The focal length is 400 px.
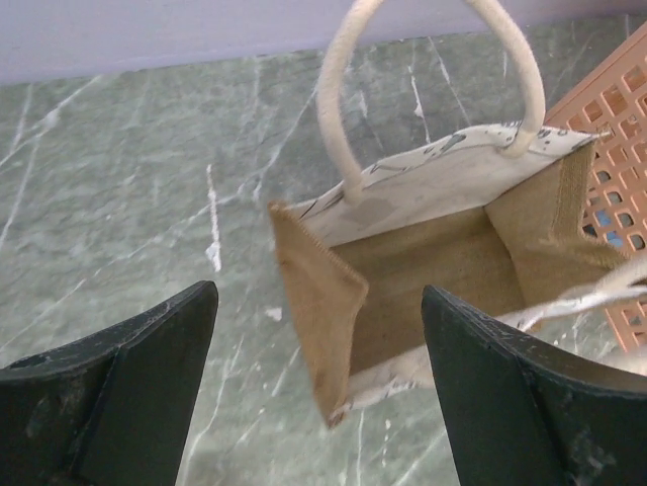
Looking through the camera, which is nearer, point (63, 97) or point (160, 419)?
point (160, 419)

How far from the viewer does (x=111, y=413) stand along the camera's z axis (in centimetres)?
8.2

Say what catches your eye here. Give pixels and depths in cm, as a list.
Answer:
- open canvas bag [435, 274]: 36.9 cm

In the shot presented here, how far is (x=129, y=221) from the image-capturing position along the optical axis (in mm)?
365

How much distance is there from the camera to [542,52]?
43.8 centimetres

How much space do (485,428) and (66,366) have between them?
95 millimetres

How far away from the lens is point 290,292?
0.350 metres

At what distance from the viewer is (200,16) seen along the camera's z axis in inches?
14.22

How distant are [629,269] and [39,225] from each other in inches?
17.58

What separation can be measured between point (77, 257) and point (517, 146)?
36.7 centimetres

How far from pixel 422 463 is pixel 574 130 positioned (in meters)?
0.315

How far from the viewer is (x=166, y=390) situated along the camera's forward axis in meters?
0.109

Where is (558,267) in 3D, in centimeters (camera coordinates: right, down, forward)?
(16.3, 1.5, 27.1)

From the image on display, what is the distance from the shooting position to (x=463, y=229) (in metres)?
0.382

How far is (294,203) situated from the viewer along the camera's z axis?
1.243 feet

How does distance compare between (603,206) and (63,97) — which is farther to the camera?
(63,97)

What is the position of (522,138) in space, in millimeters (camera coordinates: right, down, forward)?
(122, -66, 240)

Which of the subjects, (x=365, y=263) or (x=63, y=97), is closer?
(x=365, y=263)
